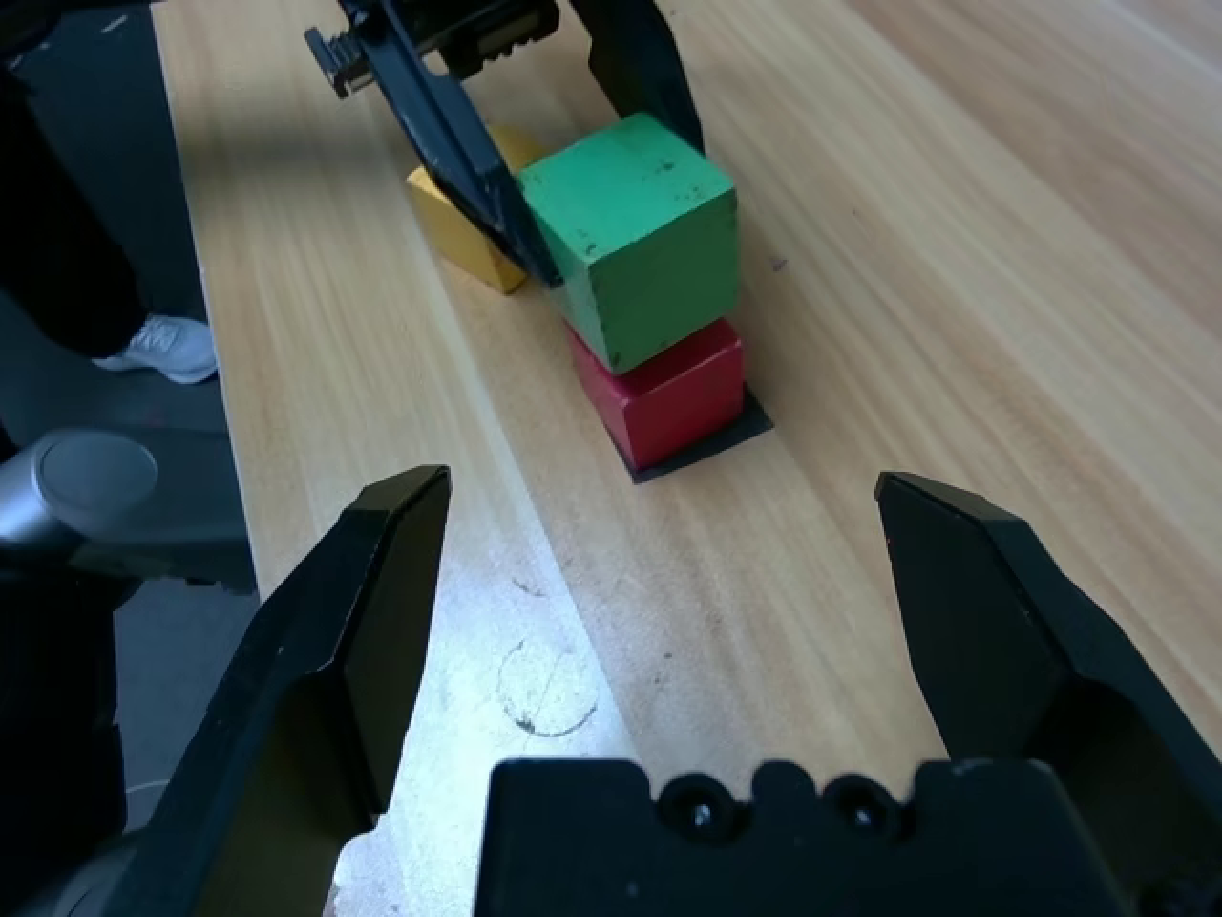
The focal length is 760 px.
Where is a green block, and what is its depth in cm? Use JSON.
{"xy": [634, 211], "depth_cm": 17.9}
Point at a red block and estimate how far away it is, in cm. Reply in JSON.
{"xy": [680, 396], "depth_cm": 22.6}
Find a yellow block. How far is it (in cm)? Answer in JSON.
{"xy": [451, 234], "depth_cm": 28.6}
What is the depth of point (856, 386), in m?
0.250
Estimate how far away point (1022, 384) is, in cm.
23.9
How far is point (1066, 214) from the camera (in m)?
0.270
